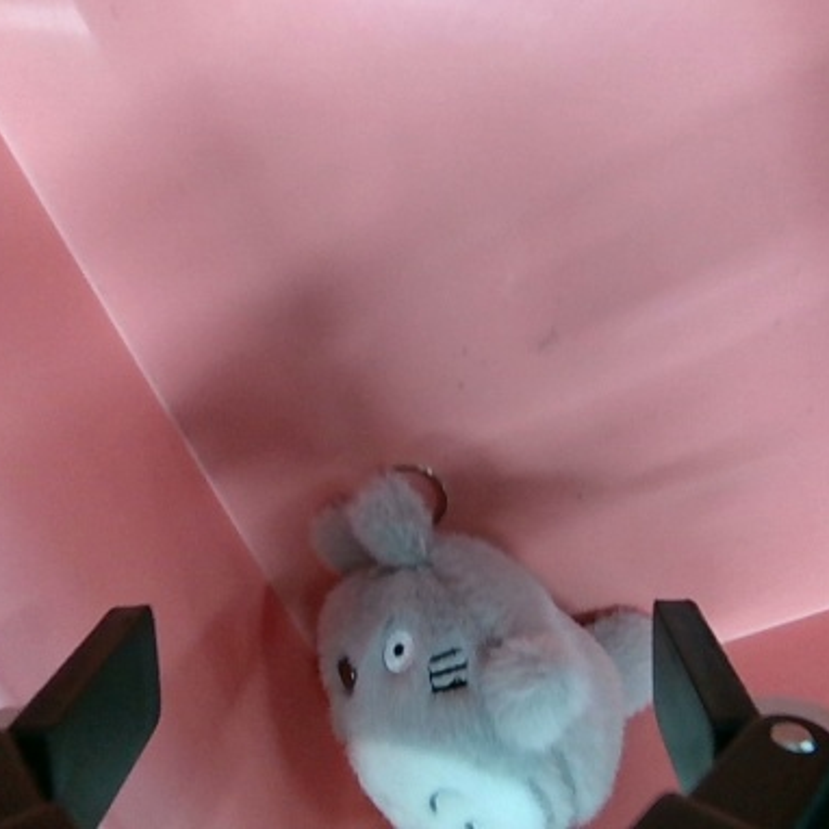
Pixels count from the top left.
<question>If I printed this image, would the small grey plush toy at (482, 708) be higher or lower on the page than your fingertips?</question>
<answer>lower</answer>
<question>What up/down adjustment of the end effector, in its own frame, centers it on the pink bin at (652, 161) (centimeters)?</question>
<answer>up by 9.2 cm</answer>
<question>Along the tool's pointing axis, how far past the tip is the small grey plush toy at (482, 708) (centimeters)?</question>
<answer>4.3 cm</answer>
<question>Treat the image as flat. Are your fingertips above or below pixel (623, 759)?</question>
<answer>above</answer>
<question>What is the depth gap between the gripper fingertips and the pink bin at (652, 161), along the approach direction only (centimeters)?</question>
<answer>7.1 cm</answer>
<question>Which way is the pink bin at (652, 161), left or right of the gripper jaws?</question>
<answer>right</answer>
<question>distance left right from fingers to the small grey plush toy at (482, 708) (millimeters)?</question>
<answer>right by 17 mm</answer>
